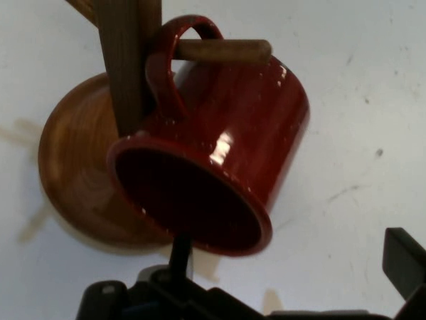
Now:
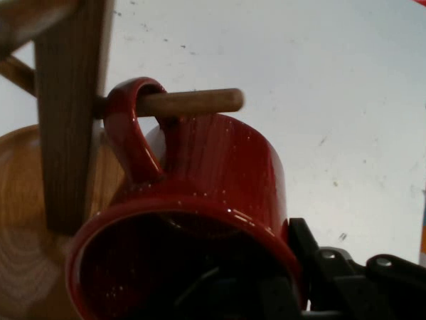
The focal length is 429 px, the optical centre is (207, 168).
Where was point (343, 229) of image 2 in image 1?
[378, 146]
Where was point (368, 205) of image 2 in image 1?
[402, 117]
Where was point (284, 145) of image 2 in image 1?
[310, 71]
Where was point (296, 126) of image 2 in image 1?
[321, 49]
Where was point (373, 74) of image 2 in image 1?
out of view
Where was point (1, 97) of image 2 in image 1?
[34, 71]
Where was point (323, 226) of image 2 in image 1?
[358, 145]
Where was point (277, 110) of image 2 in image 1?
[299, 36]
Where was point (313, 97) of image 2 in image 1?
[335, 14]
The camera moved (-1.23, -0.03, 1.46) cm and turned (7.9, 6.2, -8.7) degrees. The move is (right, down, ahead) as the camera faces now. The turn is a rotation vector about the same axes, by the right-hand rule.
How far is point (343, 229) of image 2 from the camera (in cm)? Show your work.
Match in image 1: (378, 146)
Lens distortion: small
With the camera's turn undone = (378, 146) rotated by (-7.9, -6.2, 8.7) degrees = (324, 227)
Parallax in x = 324 − 343 = -19 px
Pixels from centre = 324 − 207 = 117 px
Depth = (focal length × move right − pixels from centre × move ahead) / parallax = (429 × (-1.23) − 117 × 1.46) / (-19) = (-527.67 − 170.82) / (-19) = -698.49 / (-19) = 36.8 cm
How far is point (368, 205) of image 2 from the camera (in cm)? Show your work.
Match in image 1: (402, 117)
Lens distortion: small
With the camera's turn undone = (402, 117) rotated by (-7.9, -6.2, 8.7) degrees = (349, 202)
Parallax in x = 349 − 368 = -19 px
Pixels from centre = 349 − 207 = 142 px
Depth = (focal length × move right − pixels from centre × move ahead) / parallax = (429 × (-1.23) − 142 × 1.46) / (-19) = (-527.67 − 207.32) / (-19) = -734.99 / (-19) = 38.7 cm
